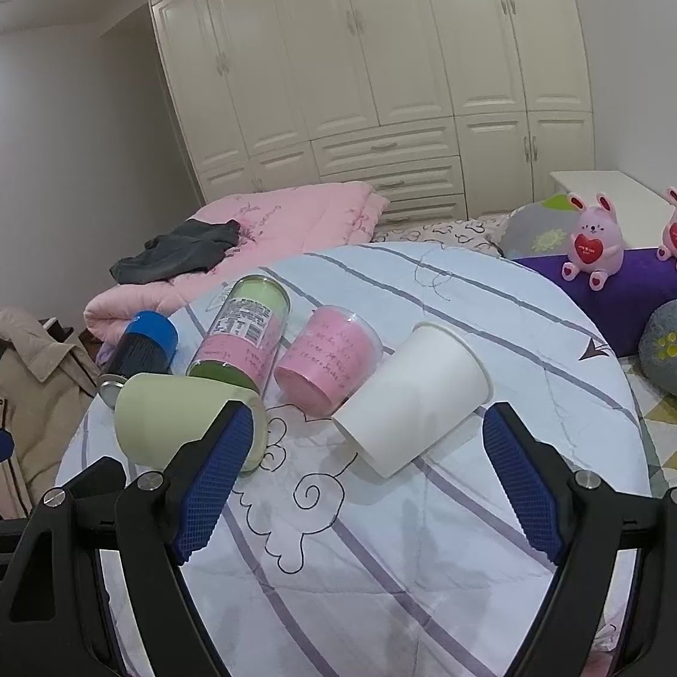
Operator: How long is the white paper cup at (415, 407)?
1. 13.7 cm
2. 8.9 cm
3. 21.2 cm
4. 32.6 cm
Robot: 2. 8.9 cm
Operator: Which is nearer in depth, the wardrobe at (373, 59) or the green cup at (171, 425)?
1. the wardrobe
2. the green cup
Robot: 2. the green cup
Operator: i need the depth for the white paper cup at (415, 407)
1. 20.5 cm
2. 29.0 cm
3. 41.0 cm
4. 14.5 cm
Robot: 1. 20.5 cm
